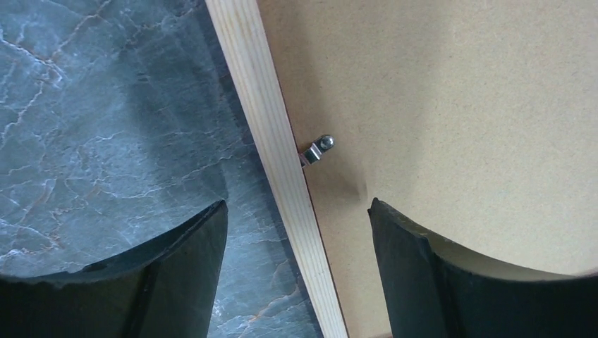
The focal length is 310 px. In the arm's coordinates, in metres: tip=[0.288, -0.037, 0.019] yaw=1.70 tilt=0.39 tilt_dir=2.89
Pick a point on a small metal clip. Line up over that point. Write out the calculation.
Small metal clip: pixel (310, 156)
Spot straight below the gripper: (297, 199)
Gap right in the image ≈ 0.007 m
Gap up in the image ≈ 0.021 m
Image right, in the arm's axes = (cos(yaw), sin(yaw)) = (cos(1.70), sin(1.70)) = (-0.129, 0.992)
Image up, in the arm's axes = (-sin(yaw), cos(yaw)) = (-0.992, -0.129)
Move = gap right × image right + gap up × image up = 0.007 × (-0.129, 0.992) + 0.021 × (-0.992, -0.129) = (-0.022, 0.004) m
Goal = tip + move = (0.288, -0.037) + (-0.022, 0.004) = (0.266, -0.033) m
Length of the move = √((-0.022)² + 0.004²) = 0.022 m
Already lined up (within 0.02 m)? 0.022 ≥ 0.02, so no
